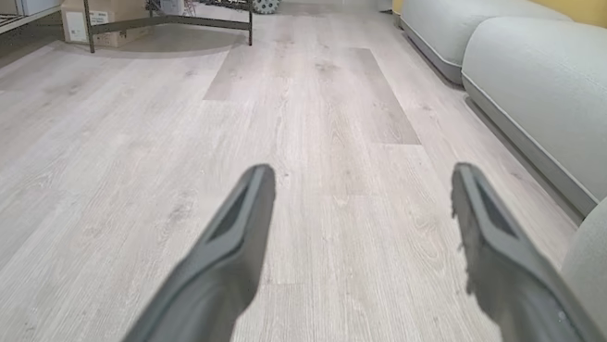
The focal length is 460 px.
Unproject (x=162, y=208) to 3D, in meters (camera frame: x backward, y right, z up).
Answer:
(-1.063, -0.306, -0.078)

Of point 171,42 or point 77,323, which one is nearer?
point 77,323

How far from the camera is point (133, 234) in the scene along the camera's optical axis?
3.225ft

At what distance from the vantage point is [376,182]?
1171 mm

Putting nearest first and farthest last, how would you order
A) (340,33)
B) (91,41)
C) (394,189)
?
(394,189) < (91,41) < (340,33)

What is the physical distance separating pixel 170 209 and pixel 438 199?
0.621m

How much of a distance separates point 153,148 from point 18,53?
1.094 meters

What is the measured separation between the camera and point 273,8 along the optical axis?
9.844 feet

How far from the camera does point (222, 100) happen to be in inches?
63.88

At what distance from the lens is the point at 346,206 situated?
107.9 centimetres

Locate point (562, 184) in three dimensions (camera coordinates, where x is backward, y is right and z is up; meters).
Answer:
(-1.039, 0.632, -0.039)

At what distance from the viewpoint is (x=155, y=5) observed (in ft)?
8.255

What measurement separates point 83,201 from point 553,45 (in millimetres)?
1269

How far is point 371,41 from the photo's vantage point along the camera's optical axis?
250.5cm

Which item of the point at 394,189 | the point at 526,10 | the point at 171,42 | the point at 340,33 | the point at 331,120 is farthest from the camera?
the point at 340,33

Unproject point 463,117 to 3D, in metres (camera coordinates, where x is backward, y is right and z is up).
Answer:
(-1.570, 0.575, 0.193)

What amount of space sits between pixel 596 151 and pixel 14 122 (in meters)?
1.552

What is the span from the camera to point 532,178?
1195mm

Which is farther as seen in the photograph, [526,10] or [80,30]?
[80,30]

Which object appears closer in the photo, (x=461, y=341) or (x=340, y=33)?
(x=461, y=341)

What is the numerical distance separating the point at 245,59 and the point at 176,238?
125.8 cm

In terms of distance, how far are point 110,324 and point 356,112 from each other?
103.6 centimetres

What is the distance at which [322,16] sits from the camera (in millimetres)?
3046
